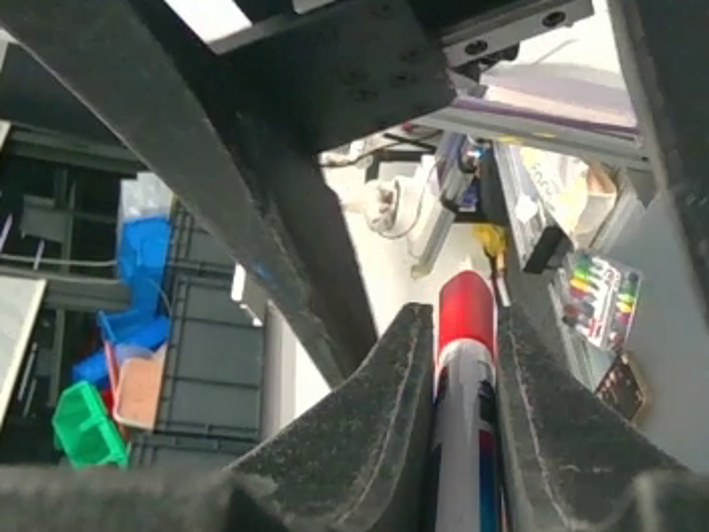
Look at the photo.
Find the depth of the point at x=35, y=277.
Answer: Around 3314 millimetres
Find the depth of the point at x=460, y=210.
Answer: Around 1555 millimetres
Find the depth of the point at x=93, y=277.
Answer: Around 3532 millimetres
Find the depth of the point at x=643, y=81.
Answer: Around 152 millimetres
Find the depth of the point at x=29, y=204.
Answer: Around 3618 millimetres
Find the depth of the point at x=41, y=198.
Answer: Around 3652 millimetres
